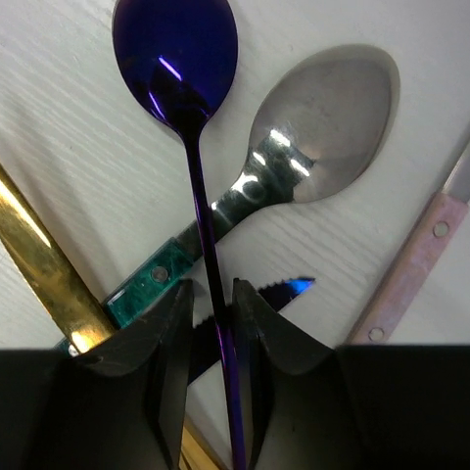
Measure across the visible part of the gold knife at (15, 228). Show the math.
Physical size ≈ 1.6 cm
Endpoints: (0, 239), (37, 214)
Size in pixels = √((37 − 0)² + (239 − 214)²) = 45 px
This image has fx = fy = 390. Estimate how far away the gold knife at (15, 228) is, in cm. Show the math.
Distance from the camera = focal length × physical size ÷ size in pixels = 390 × 1.6 ÷ 45 = 13.9 cm
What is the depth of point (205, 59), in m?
0.119
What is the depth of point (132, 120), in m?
0.136
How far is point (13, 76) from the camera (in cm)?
13.3
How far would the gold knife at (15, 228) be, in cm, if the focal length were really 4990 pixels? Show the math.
Distance from the camera = focal length × physical size ÷ size in pixels = 4990 × 1.6 ÷ 45 = 177.4 cm
